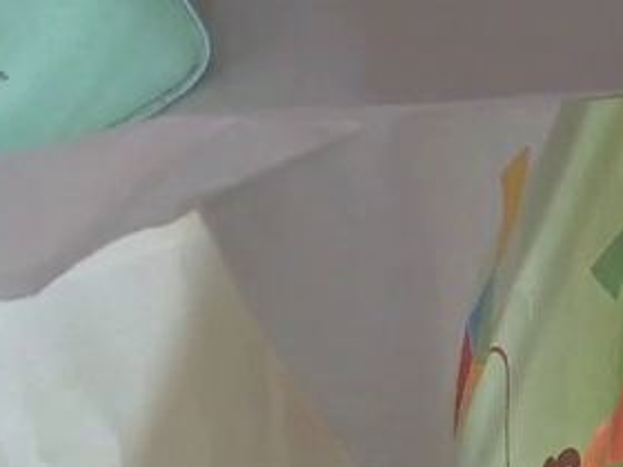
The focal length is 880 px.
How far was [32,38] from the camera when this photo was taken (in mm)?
499

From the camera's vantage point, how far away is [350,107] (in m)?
0.526

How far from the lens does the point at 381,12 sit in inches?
21.70

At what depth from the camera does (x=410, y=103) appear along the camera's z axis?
0.512m

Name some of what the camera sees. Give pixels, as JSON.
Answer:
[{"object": "paper bag", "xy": [592, 321]}]
